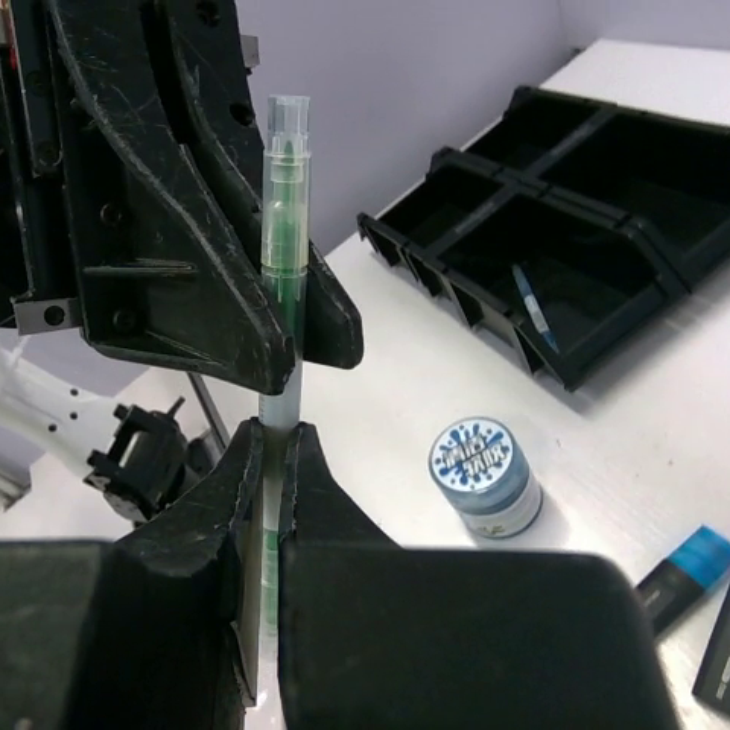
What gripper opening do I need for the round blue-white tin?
59 mm
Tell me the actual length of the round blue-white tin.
90 mm
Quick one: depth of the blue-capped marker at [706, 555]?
355 mm
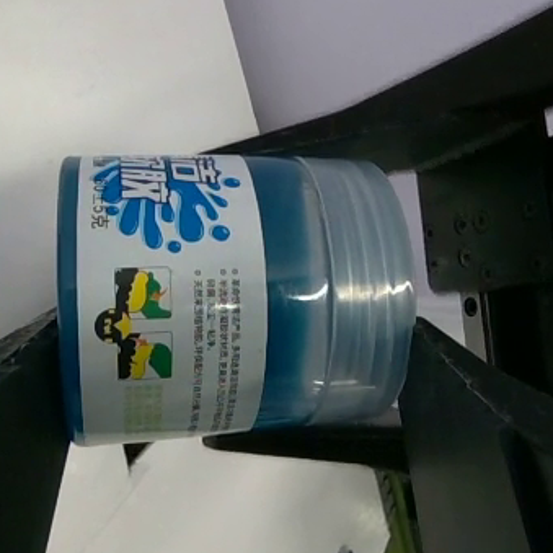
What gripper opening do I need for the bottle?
69 mm
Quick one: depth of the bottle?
121 mm
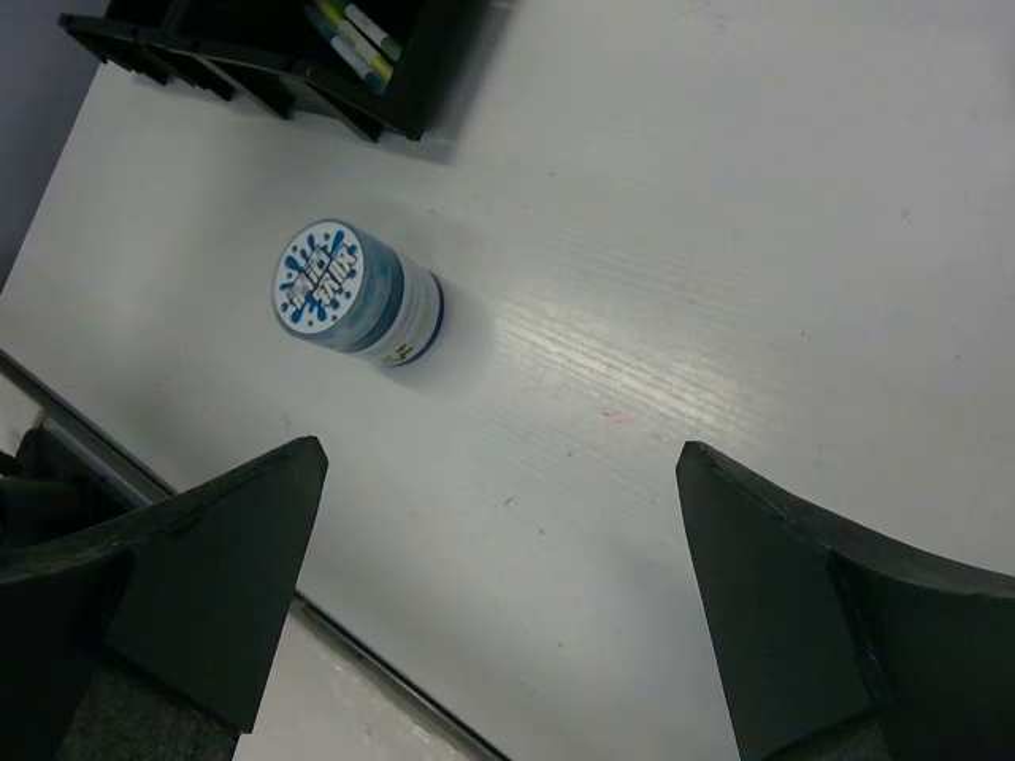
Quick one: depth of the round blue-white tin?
300 mm
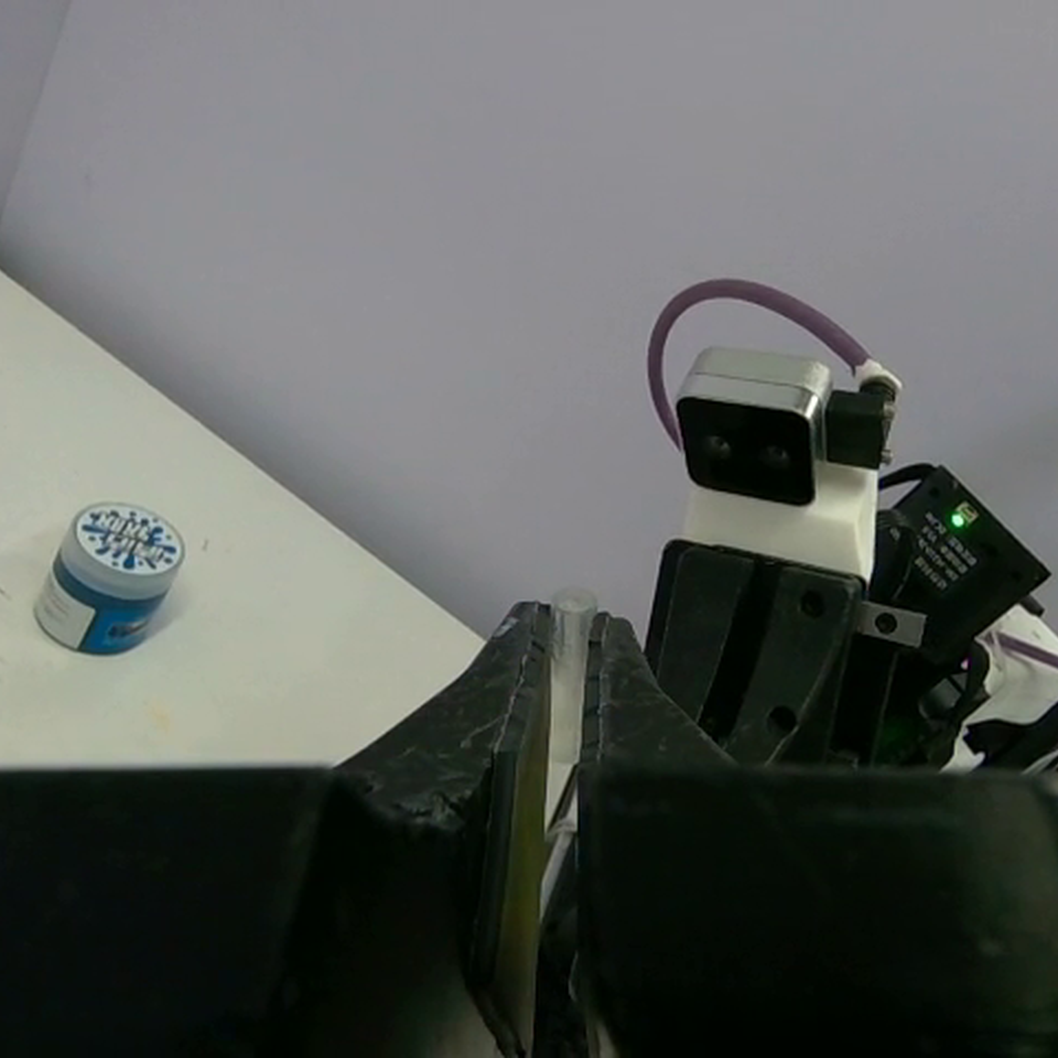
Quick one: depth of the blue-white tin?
493 mm
